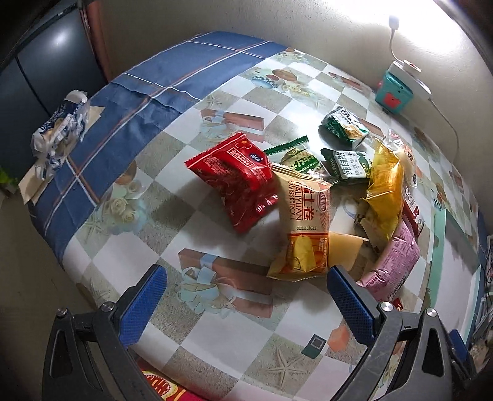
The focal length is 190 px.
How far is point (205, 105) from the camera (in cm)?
25.5
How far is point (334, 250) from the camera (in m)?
0.169
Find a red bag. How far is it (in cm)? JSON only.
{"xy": [235, 167], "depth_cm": 17.1}
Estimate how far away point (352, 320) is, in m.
0.070
